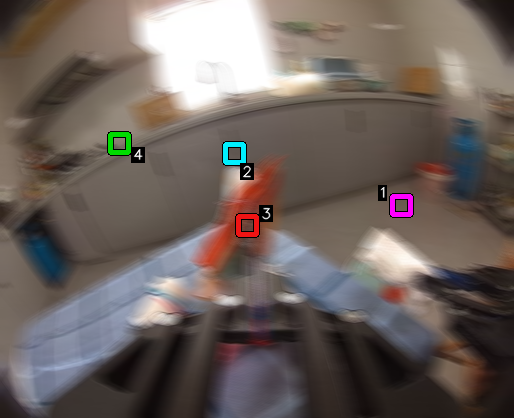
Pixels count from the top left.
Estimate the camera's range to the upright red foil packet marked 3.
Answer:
The distance between the lens and the upright red foil packet marked 3 is 140 mm.
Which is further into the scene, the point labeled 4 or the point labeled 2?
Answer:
For the point labeled 4 versus the point labeled 2, the deeper object is the point labeled 4.
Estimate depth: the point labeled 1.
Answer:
Seen from the camera, the point labeled 1 lies at a depth of 1165 mm.
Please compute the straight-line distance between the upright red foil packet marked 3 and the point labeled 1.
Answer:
The straight-line distance between the upright red foil packet marked 3 and the point labeled 1 is 1487 mm.
